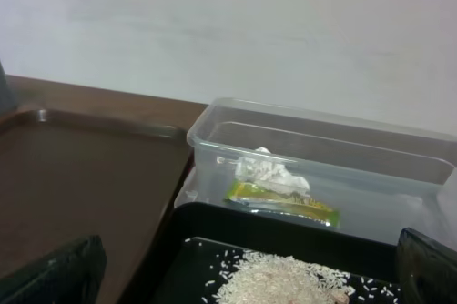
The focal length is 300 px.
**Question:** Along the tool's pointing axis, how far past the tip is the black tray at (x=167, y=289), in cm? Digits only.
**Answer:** 11.1

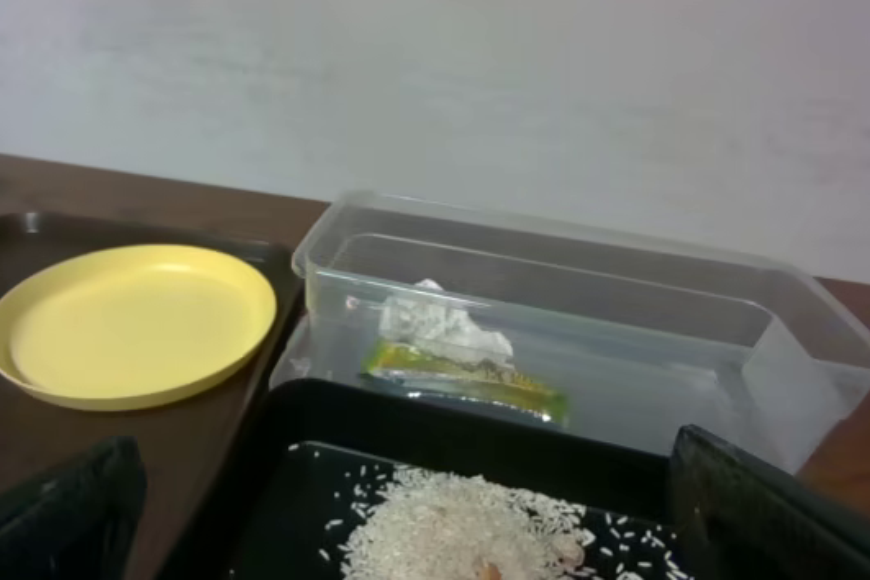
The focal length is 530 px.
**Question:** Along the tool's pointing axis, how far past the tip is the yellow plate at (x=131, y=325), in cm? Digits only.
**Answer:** 25.8

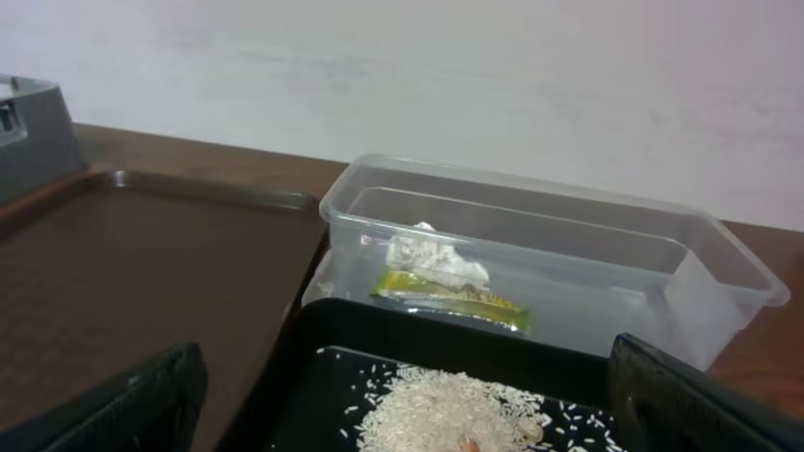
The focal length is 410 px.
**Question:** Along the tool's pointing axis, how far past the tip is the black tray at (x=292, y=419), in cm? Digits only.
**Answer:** 11.0

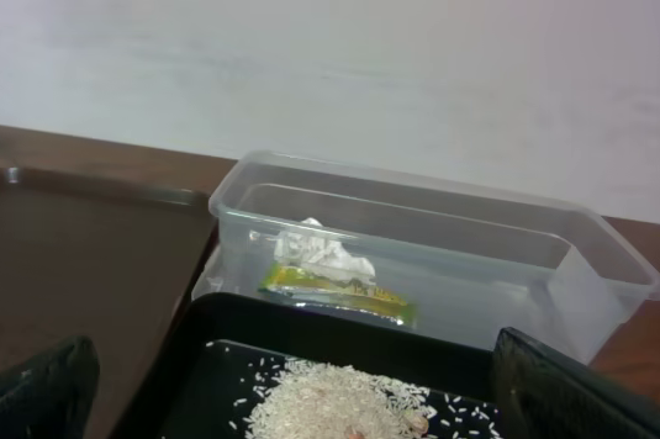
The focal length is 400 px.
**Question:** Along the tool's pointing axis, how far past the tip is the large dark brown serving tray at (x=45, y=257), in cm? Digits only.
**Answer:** 25.5

